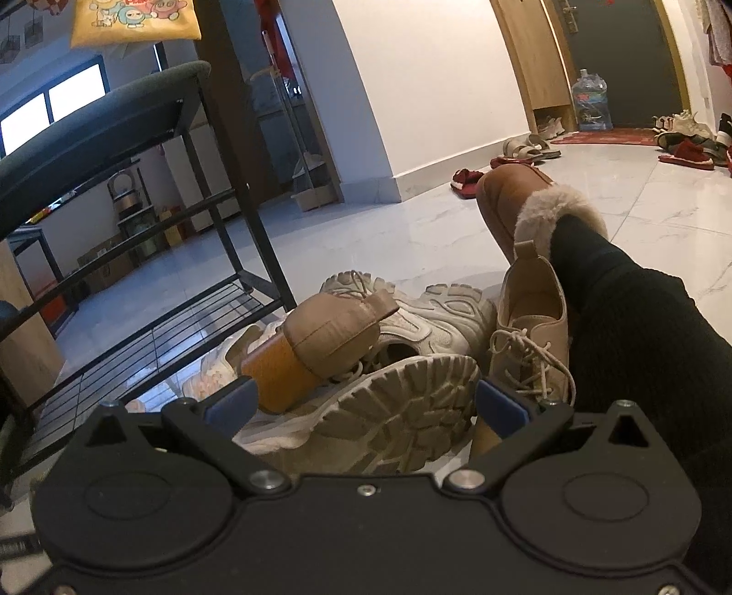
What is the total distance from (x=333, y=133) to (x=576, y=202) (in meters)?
1.230

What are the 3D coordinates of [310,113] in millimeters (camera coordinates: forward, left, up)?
(1343, 249, 815)

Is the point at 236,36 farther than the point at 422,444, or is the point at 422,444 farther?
the point at 236,36

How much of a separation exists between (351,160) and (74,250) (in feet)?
9.155

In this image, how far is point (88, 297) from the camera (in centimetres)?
225.0

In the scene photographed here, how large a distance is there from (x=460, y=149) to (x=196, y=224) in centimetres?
217.5

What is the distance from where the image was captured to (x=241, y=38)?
2229 mm

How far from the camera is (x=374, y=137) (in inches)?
44.80

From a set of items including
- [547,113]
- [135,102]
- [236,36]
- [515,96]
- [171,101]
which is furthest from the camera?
[236,36]

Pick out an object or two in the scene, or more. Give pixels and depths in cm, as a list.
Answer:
- sneaker (389,412): 24.6 cm
- tan boot (315,348): 24.0 cm
- laced shoe (535,329): 22.9 cm

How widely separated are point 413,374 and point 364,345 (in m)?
0.042

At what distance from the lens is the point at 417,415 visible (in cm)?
25.5

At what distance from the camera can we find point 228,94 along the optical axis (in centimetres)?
231.7

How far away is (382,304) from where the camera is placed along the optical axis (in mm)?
254

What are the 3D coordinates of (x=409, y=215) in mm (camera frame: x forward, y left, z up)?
(1022, -130, 252)

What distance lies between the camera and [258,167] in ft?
8.581

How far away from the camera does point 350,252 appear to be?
88.5 cm

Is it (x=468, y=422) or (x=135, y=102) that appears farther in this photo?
(x=135, y=102)
